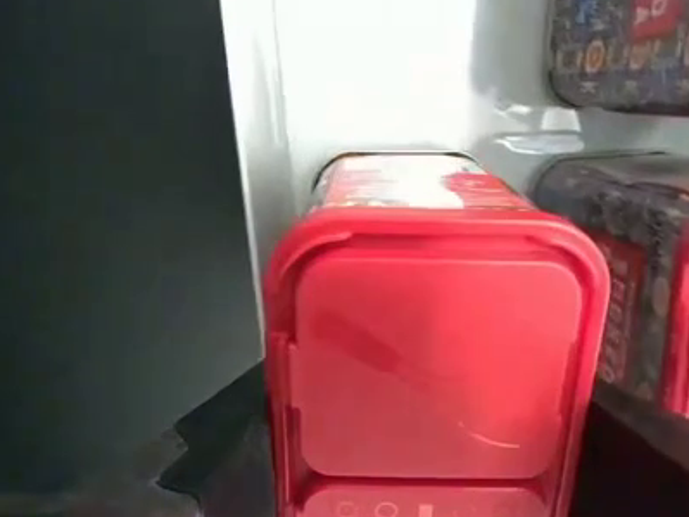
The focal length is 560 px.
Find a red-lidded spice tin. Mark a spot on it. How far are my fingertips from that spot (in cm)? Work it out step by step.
Where the fingertips would meet: pixel (416, 384), depth: about 10.9 cm
Red-lidded spice tin: pixel (432, 402), depth: about 7.9 cm
Forward = object depth - fingertip depth = 7.9 - 10.9 = -3.0 cm
Right of the fingertips: about -0.1 cm
Down from the fingertips: about -0.2 cm
Total distance = sqrt(forward^2 + right^2 + down^2) = sqrt((-3.0)^2 + (-0.1)^2 + (-0.2)^2) = 3.0 cm
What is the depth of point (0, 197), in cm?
15.7
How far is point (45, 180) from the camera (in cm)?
15.6
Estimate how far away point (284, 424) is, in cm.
8.1
